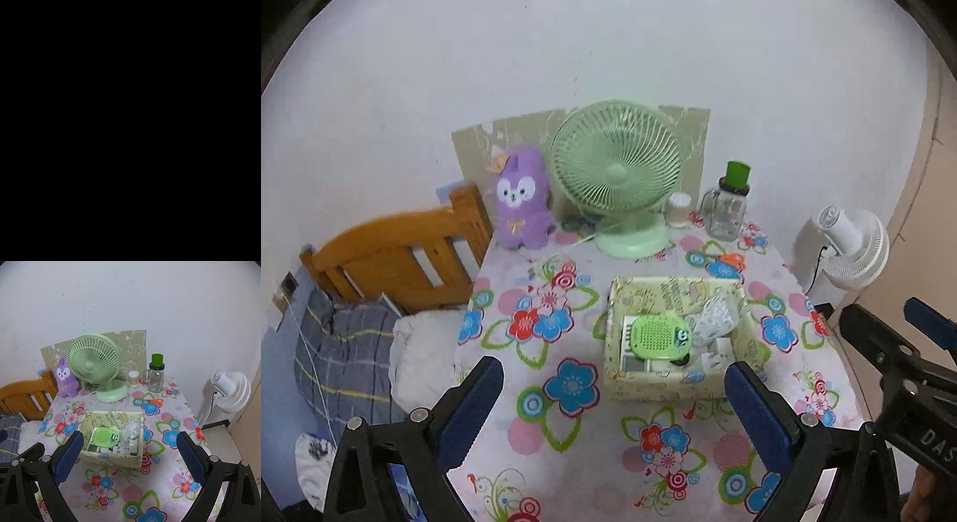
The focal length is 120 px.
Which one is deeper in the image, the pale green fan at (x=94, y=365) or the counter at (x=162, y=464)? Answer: pale green fan
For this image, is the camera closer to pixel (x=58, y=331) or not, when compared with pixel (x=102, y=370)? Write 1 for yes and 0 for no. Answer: 0
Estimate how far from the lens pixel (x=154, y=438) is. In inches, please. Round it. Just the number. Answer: 16
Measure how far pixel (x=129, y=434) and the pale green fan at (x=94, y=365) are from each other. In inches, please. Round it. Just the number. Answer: 10
